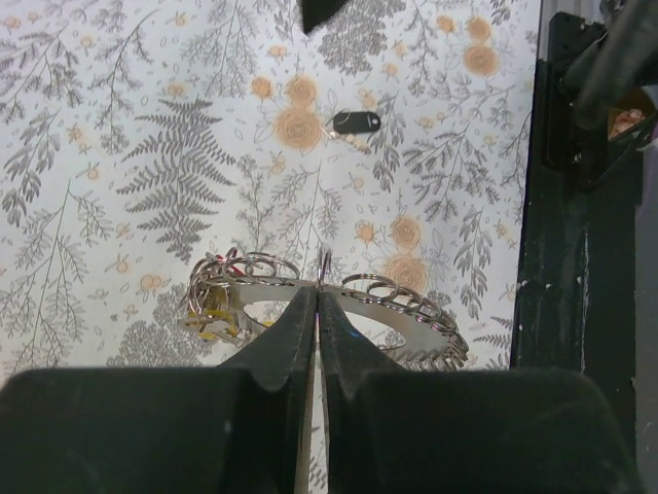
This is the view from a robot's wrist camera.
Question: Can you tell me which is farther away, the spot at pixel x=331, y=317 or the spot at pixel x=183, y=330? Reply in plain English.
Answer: The spot at pixel x=183, y=330 is further away.

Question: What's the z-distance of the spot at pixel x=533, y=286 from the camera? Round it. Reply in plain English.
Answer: The depth is 0.38 metres.

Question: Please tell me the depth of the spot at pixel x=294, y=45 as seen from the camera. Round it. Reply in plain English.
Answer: Looks like 0.41 metres.

